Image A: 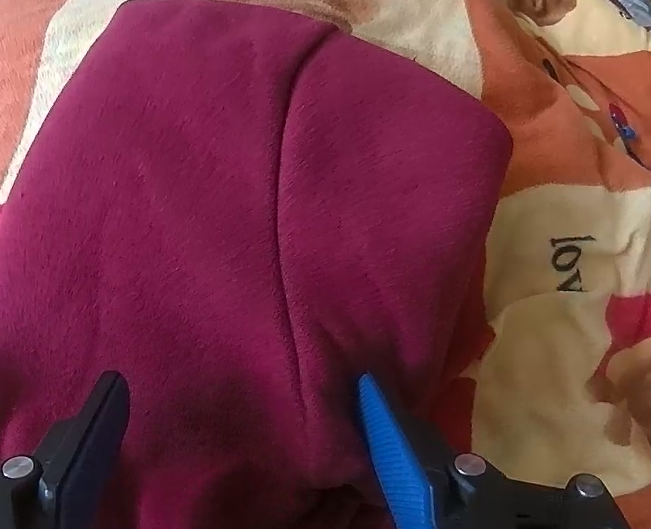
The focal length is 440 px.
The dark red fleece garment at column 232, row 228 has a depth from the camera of fourteen centimetres.
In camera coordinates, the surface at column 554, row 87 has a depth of twenty-eight centimetres.
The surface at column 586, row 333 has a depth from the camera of twenty centimetres.
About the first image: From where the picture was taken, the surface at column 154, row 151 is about fifteen centimetres away.
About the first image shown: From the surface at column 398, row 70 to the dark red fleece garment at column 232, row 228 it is nine centimetres.
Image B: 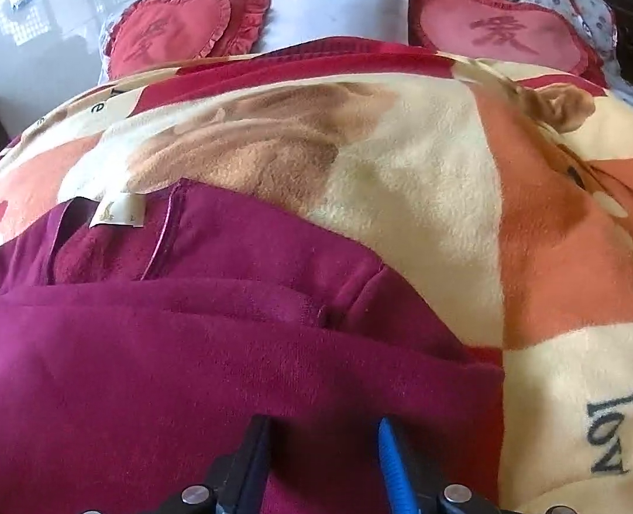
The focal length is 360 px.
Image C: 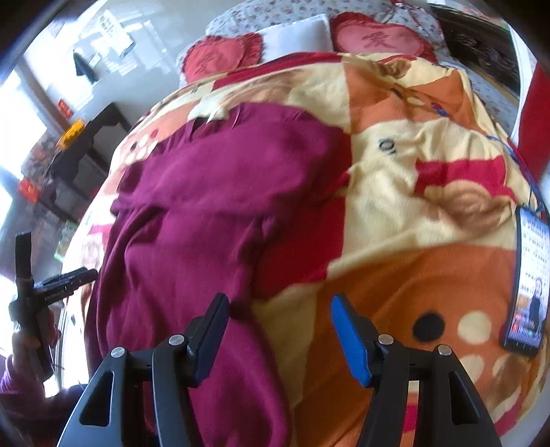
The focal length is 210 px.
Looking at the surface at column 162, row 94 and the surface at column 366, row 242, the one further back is the surface at column 162, row 94.
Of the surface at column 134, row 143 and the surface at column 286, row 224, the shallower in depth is the surface at column 286, row 224.
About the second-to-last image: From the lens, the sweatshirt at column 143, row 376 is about twelve centimetres away.
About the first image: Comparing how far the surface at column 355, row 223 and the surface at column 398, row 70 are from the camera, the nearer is the surface at column 355, row 223.
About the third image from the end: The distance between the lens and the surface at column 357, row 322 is thirteen centimetres.
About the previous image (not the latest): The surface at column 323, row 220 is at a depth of sixteen centimetres.
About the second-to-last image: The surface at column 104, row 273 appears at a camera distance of eighteen centimetres.
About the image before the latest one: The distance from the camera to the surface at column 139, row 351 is thirteen centimetres.
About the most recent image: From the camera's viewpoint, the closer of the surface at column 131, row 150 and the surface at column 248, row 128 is the surface at column 248, row 128.
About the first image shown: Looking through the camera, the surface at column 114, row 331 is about thirteen centimetres away.
